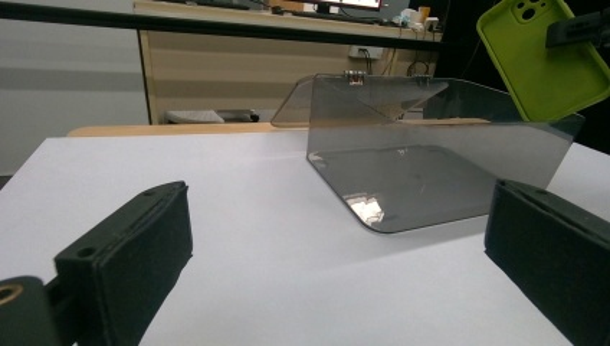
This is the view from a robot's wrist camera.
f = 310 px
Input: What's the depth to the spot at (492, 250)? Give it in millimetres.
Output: 89 millimetres
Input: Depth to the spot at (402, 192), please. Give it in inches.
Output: 9.7 inches
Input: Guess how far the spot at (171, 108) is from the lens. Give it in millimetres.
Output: 1368 millimetres
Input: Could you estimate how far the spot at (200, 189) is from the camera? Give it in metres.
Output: 0.295 metres
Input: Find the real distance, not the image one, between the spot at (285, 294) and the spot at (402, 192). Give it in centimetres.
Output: 11.8 centimetres
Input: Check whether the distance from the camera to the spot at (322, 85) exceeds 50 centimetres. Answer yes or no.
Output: no
